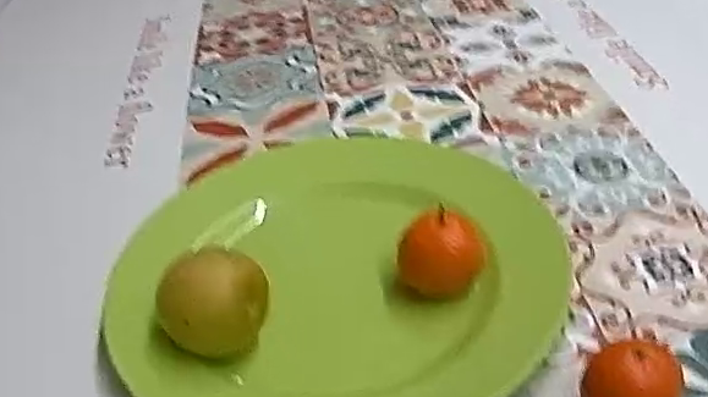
Operator: Relative to the yellow-green pear, is the camera's pointing error a leftward one?
Robot: No
Operator: A box must be placed so both the orange near (442, 254) and the yellow-green pear are to its right in the image. Which one should it sit just beside, the orange near (442, 254) or the yellow-green pear?
Robot: The yellow-green pear
Operator: Splitting the photo down the middle, which half would be wrong to throw away if the part of the green plate near (501, 330) is needed, right or left?
Robot: Right
